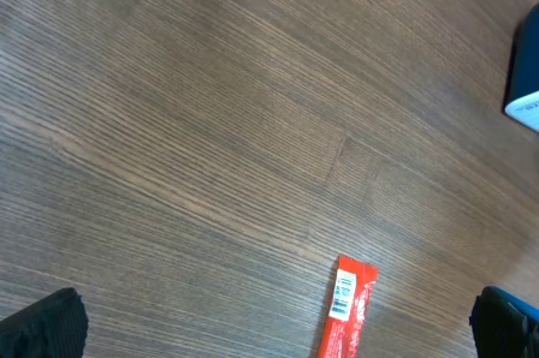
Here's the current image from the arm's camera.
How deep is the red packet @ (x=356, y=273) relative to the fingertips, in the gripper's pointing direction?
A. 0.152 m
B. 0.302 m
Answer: A
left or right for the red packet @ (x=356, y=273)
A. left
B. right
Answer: B
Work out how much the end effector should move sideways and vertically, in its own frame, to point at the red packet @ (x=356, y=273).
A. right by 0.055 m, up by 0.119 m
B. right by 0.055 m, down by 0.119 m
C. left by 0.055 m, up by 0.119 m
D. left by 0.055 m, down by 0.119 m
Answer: B
